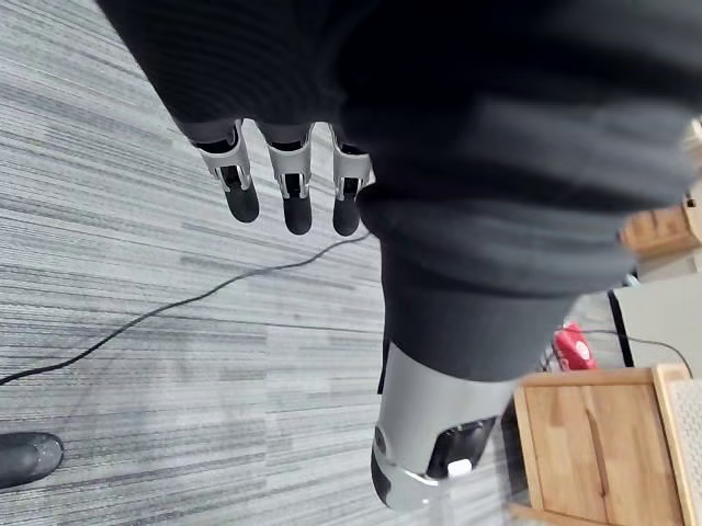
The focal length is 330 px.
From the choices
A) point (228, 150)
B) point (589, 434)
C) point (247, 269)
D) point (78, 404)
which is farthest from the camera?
point (589, 434)

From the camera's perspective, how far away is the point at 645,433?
2.828 ft

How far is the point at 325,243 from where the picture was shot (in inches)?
34.04

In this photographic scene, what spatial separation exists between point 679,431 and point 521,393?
0.405 metres

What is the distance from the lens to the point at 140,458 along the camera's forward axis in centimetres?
54.2

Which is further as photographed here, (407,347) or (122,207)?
(122,207)

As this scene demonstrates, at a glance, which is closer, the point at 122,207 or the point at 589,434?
the point at 122,207

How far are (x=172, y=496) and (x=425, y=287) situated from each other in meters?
0.696

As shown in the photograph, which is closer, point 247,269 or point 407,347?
point 407,347

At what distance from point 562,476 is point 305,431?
0.846 metres

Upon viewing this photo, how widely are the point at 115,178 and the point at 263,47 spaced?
2.318 ft

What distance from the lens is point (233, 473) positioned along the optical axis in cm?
61.7

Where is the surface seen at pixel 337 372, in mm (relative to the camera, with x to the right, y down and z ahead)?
(-53, 236, 800)

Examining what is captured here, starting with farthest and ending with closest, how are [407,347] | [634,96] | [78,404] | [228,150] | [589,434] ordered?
[589,434] → [78,404] → [228,150] → [407,347] → [634,96]

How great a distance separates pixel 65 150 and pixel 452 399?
76.9 cm

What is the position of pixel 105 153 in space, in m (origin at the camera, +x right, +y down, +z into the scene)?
(-0.463, -0.220, 0.609)

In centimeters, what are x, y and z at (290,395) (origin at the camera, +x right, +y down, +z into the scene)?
(-14.8, 26.0, 71.5)

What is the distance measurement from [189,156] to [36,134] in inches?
9.27

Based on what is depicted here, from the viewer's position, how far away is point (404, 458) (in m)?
0.090

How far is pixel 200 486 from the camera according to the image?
583mm

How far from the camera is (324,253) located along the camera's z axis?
0.854 m

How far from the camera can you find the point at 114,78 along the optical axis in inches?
25.48

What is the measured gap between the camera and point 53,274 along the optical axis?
0.528m
